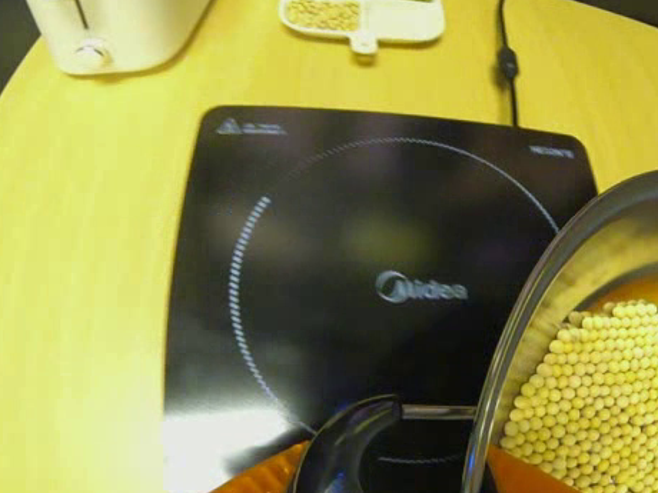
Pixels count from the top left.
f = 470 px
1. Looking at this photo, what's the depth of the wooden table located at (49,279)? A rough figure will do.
approximately 10 inches
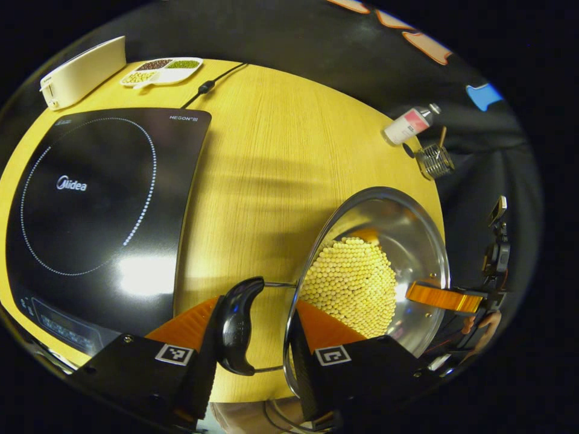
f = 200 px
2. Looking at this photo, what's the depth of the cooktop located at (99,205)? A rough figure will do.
approximately 4 inches
